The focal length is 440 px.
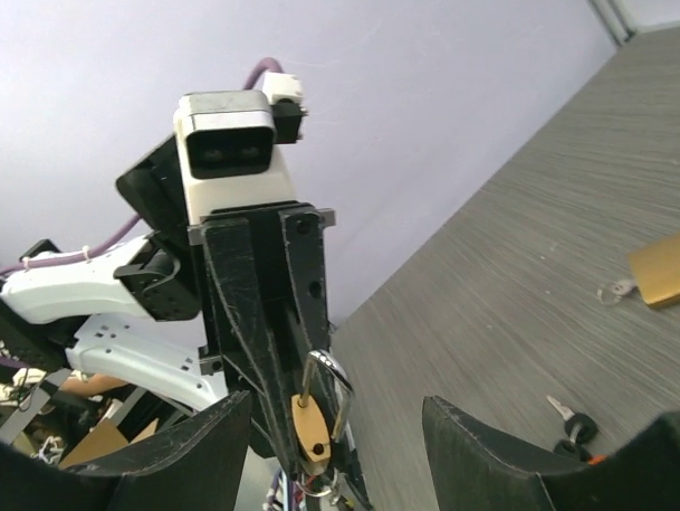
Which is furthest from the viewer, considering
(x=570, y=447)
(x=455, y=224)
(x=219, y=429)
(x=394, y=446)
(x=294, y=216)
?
(x=455, y=224)

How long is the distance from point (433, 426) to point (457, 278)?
387 millimetres

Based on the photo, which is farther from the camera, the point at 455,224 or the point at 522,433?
the point at 455,224

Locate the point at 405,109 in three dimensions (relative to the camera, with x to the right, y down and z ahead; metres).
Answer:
(0.102, -0.225, 0.670)

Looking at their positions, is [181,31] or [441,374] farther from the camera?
[181,31]

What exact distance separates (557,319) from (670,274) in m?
0.09

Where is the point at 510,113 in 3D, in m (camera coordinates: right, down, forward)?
(0.264, -0.220, 0.668)

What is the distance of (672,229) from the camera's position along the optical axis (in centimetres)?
33.7

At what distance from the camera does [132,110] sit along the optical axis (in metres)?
0.60

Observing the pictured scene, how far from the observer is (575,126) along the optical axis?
480 mm

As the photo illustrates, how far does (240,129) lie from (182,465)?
0.16 m

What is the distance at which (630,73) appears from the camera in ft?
1.52

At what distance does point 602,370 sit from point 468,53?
1.676ft

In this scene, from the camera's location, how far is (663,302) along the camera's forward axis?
0.31m

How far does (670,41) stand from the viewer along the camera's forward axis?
1.489 feet

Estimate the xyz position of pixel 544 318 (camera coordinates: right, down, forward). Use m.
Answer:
(0.178, 0.055, 0.379)

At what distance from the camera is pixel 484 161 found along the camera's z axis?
26.92 inches

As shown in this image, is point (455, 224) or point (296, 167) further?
point (296, 167)

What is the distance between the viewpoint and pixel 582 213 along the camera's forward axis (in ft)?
1.34

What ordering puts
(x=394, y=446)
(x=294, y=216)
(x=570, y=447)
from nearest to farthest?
(x=294, y=216) < (x=570, y=447) < (x=394, y=446)

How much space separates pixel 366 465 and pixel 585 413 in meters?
0.21

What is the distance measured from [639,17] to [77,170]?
784 millimetres

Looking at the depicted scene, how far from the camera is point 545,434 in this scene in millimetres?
326
